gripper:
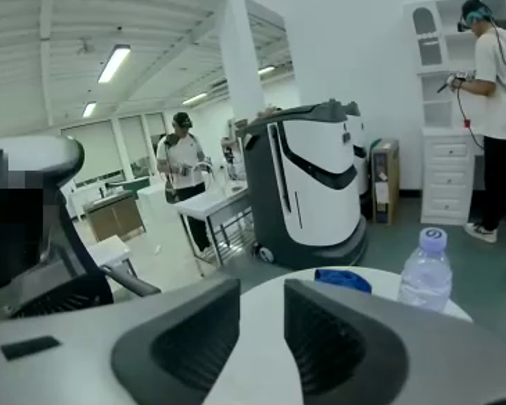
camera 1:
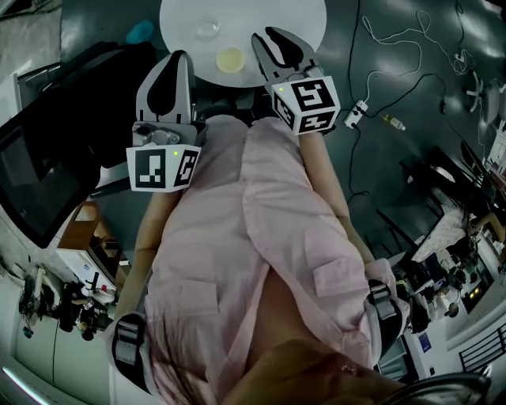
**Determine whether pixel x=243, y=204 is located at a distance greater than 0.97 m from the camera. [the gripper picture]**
Yes

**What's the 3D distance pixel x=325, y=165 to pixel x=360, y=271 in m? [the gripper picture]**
Approx. 0.74 m

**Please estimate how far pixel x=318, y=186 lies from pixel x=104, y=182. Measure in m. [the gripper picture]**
Approx. 5.81 m

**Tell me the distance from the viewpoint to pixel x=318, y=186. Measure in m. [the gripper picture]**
Approx. 1.10 m

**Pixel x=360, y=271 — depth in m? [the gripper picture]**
Approx. 0.42 m

